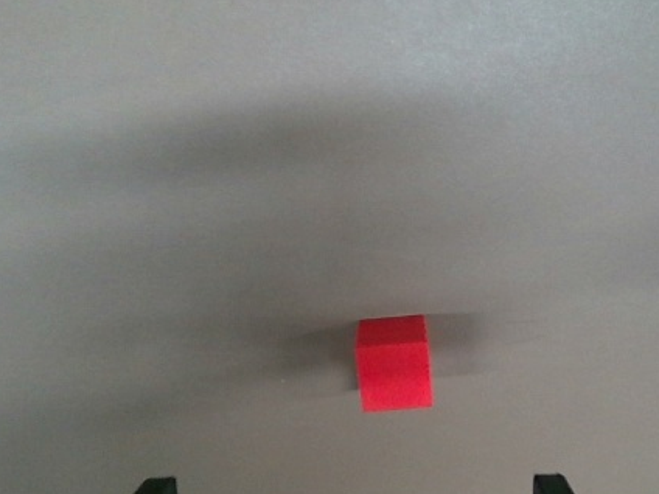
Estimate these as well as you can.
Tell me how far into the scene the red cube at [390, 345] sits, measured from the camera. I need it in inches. Approximately 11.3 in.
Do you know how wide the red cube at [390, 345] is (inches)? Something like 1.4 in.
